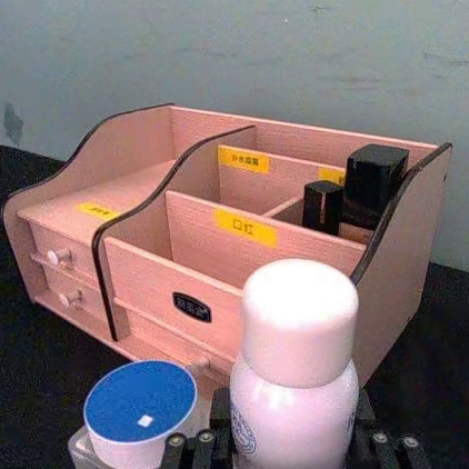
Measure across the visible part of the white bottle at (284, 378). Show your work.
Actual span ≈ 3.8 cm
Endpoints: (231, 379), (357, 378)
Span in the image = √((357 - 231)² + (379 - 378)²) = 126 px
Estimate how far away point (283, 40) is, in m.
0.44
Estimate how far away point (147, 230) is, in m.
0.31
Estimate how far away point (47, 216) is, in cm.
33.5
